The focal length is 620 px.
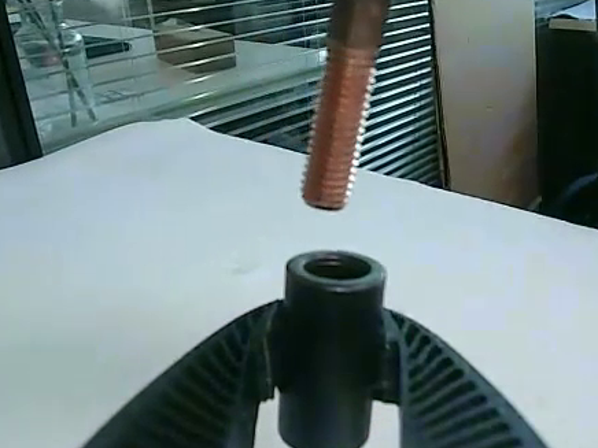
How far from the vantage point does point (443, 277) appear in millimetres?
448

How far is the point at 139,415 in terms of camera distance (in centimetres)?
9.8

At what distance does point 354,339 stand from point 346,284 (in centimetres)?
1.1

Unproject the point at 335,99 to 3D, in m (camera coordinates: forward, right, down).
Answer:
(0.103, 0.006, -0.021)

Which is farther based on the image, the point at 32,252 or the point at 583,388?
the point at 32,252

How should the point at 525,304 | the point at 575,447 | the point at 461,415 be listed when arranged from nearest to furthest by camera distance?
1. the point at 461,415
2. the point at 575,447
3. the point at 525,304

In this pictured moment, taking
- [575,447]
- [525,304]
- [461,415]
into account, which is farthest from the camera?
[525,304]

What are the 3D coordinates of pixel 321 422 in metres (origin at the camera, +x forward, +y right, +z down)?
(0.126, 0.005, 0.040)

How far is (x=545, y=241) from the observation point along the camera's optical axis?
1.626 ft

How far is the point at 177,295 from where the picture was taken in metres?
0.459

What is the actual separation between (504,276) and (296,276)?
362 millimetres

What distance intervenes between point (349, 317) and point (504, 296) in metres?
0.338

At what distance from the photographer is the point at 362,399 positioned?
0.126m

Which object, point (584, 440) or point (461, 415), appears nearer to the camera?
point (461, 415)

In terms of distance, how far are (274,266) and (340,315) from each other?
374mm

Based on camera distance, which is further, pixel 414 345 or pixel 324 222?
pixel 324 222

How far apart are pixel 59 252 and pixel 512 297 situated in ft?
1.219

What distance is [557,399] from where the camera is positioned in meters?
0.328

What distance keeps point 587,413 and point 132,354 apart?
270 millimetres

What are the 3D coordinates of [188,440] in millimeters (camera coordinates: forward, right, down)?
(93, -16, 32)

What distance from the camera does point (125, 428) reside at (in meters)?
0.095

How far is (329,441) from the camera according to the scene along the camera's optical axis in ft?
0.417

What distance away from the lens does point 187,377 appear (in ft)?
0.356
